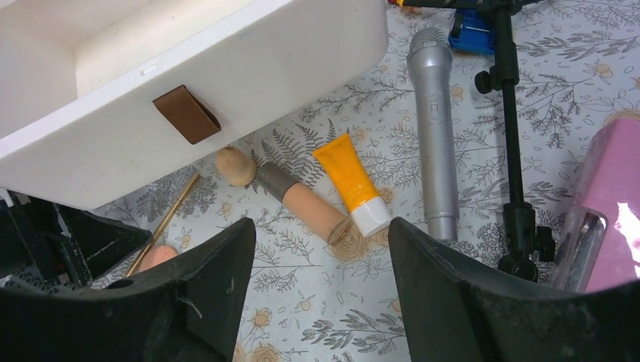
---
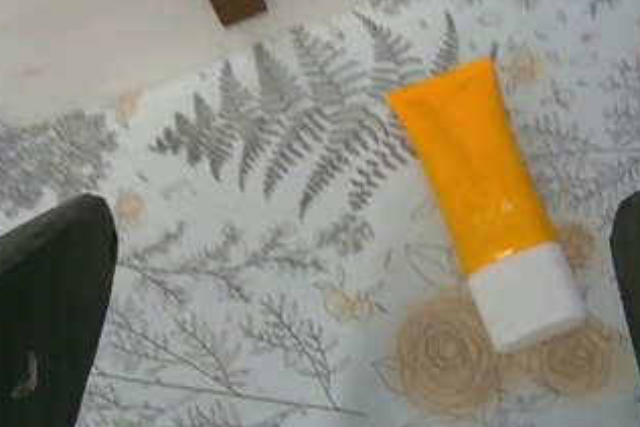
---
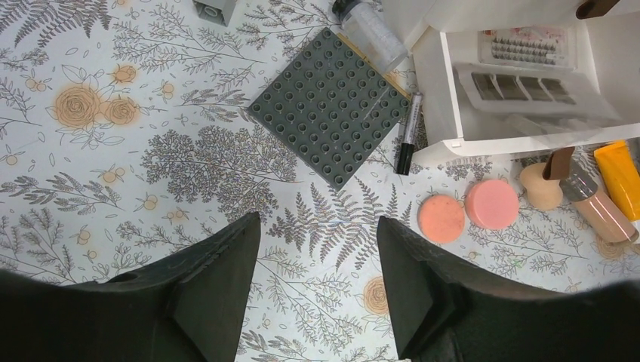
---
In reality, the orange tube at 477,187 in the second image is 3.5 centimetres wide.
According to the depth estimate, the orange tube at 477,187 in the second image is 32.1 centimetres from the camera.
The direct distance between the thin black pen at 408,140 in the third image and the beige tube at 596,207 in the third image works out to 22.6 centimetres.
